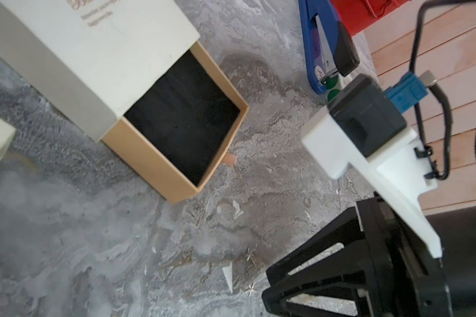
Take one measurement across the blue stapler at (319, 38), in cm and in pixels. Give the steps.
Actual size ≈ 5.8 cm
Edges: (304, 44), (346, 28)
Size in pixels = sqrt((346 - 304)^2 + (44 - 28)^2) = 45 px
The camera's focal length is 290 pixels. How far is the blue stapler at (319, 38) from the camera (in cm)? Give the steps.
Distance from the camera = focal length * actual size / size in pixels = 290 * 5.8 / 45 = 37.4 cm
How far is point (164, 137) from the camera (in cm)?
16.9
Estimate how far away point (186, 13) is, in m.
0.247
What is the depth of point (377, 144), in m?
0.140
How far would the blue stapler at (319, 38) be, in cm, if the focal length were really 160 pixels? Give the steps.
Distance from the camera = focal length * actual size / size in pixels = 160 * 5.8 / 45 = 20.6 cm
